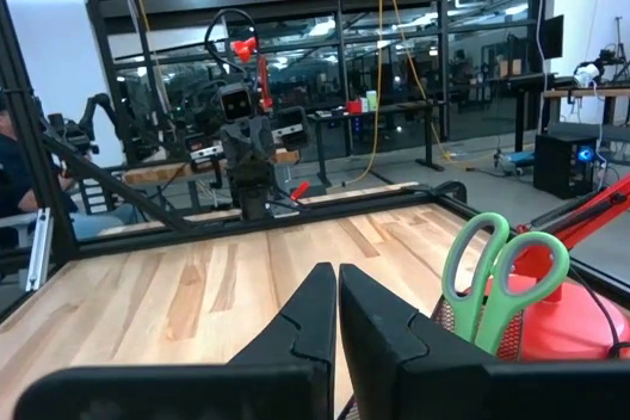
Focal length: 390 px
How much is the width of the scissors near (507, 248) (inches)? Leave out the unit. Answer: 3.1
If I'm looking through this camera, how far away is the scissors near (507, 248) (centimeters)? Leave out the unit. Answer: 26.3
